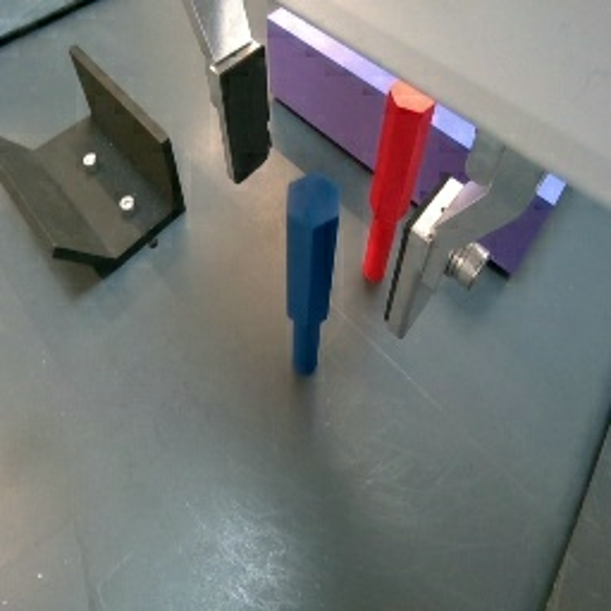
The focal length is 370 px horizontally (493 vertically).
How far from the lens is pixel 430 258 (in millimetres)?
119

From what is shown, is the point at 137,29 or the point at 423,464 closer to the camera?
the point at 423,464

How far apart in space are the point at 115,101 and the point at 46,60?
0.172 metres

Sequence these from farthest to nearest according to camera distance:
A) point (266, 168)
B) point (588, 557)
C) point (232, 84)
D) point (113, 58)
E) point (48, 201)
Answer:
point (113, 58), point (266, 168), point (48, 201), point (588, 557), point (232, 84)

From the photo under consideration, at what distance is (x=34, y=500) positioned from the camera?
0.616 feet

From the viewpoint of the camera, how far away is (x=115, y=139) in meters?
0.291

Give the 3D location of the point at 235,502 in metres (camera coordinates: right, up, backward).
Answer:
(-0.032, -0.076, -0.189)

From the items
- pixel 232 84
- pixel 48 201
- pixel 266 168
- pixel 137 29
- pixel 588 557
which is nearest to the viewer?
pixel 232 84

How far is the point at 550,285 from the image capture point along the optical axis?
252 mm

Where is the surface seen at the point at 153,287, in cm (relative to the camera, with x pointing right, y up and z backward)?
(-9.5, 0.9, -24.5)

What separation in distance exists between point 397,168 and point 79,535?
8.22 inches

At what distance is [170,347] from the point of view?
8.91 inches

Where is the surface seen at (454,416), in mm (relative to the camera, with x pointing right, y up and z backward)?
(89, -48, -211)

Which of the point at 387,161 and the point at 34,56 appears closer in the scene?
the point at 387,161

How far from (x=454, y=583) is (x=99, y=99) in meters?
0.327

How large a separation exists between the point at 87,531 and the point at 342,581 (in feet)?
0.414

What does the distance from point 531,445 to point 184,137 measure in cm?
29.7

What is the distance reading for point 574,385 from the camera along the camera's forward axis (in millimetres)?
221

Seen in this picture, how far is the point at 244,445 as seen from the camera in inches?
7.95

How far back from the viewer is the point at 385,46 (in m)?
0.075

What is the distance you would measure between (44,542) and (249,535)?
10.0cm

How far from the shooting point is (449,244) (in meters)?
0.113

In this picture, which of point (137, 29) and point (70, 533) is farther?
point (137, 29)
